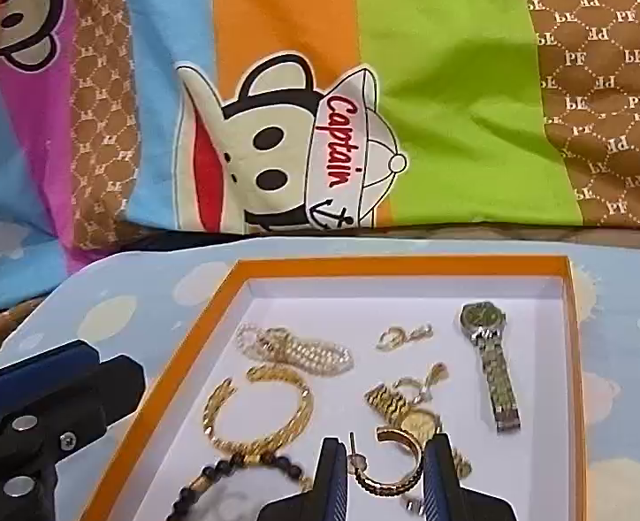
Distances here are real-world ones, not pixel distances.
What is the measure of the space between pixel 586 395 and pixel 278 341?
169 millimetres

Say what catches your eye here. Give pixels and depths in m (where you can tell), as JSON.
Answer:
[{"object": "silver watch", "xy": [493, 371], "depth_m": 0.257}, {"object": "black bead bracelet", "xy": [225, 486]}, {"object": "gold chain bracelet", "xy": [259, 408]}]

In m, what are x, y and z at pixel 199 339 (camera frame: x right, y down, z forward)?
(-0.071, 0.044, 0.312)

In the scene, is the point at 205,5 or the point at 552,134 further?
the point at 205,5

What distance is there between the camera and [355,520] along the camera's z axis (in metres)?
0.215

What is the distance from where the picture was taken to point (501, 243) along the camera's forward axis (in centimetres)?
36.2

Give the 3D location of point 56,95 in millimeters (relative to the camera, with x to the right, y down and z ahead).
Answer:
(-324, -205, 595)

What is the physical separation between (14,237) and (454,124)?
517mm

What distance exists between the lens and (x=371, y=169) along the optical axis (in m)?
0.464

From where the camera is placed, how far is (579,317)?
0.924 feet

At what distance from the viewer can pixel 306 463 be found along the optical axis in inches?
9.72

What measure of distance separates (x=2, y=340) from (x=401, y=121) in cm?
51.0

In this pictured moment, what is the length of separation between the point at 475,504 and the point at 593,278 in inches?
10.25

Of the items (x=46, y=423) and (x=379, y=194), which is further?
(x=379, y=194)

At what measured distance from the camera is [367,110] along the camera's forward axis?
459 millimetres

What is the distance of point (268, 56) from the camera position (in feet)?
1.537

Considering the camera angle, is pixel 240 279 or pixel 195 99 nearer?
pixel 240 279

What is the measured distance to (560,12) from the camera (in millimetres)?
391
